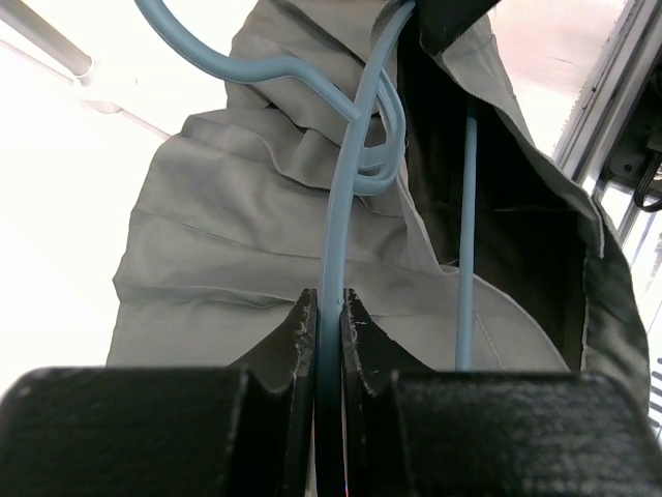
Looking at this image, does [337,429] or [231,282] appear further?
[231,282]

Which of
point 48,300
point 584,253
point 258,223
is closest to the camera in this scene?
point 584,253

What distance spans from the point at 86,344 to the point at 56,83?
30.8cm

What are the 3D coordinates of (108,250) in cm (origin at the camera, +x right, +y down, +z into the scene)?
(-22.6, 0.3, 40.5)

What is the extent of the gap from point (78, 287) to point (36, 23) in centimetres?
24.1

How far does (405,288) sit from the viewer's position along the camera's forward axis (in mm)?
306

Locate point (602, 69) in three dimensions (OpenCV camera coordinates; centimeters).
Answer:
(24.6, -16.1, 36.5)

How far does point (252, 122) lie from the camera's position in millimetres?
371

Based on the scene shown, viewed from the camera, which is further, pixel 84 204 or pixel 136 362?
pixel 84 204

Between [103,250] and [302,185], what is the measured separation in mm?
223

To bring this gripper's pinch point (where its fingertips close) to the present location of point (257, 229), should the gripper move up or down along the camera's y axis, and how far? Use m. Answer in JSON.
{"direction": "up", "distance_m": 0.032}

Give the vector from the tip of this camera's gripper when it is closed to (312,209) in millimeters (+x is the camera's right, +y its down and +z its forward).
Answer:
(-14, -48, 183)

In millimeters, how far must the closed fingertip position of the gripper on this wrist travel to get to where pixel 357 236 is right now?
176

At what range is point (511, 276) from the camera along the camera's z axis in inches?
11.99

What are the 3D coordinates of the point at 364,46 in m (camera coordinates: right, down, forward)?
(0.030, -0.188, 0.377)

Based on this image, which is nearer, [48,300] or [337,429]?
[337,429]

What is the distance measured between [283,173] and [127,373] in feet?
1.018

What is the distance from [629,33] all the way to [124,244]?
1.707 feet

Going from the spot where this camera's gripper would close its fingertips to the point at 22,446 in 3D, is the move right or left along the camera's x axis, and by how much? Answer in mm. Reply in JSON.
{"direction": "left", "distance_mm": 22}

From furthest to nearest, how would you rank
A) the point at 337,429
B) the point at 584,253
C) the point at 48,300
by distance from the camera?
the point at 48,300 → the point at 584,253 → the point at 337,429

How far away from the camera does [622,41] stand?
369 mm

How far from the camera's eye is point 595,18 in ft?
1.239

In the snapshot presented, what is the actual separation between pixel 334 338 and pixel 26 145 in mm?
509

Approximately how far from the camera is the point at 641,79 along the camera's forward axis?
13.86 inches

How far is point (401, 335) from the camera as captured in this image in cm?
29.8

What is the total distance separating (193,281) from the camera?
1.180 ft

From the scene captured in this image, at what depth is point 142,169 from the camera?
420 mm
